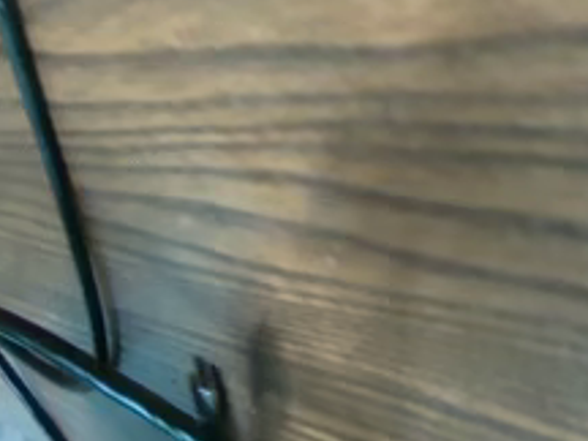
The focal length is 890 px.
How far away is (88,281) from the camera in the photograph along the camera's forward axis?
0.226 metres

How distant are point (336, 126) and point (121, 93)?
0.190 feet

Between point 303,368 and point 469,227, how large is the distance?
0.065m

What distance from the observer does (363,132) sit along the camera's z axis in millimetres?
122

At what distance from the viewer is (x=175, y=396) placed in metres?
0.230

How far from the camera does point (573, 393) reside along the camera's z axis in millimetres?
118

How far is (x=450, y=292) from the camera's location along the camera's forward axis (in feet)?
0.415

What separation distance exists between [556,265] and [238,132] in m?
0.060

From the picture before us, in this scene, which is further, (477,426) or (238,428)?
(238,428)

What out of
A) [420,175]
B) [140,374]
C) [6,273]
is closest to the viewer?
[420,175]

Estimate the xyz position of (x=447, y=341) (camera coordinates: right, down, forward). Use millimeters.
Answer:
(23, 18, 133)

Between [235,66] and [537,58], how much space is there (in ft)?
0.184

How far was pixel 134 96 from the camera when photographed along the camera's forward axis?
0.543ft

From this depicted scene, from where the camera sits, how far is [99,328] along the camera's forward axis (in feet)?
0.780

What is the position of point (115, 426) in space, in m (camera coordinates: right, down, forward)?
(-0.053, 0.062, 0.279)

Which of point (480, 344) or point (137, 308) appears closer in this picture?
point (480, 344)

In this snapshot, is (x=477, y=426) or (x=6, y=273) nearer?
(x=477, y=426)

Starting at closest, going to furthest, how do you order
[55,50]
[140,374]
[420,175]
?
1. [420,175]
2. [55,50]
3. [140,374]

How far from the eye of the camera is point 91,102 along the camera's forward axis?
180mm

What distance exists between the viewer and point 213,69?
0.142 m

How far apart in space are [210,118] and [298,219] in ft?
0.075

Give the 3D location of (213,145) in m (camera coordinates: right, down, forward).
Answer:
(-0.013, -0.013, 0.154)

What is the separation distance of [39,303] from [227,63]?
15.9 centimetres
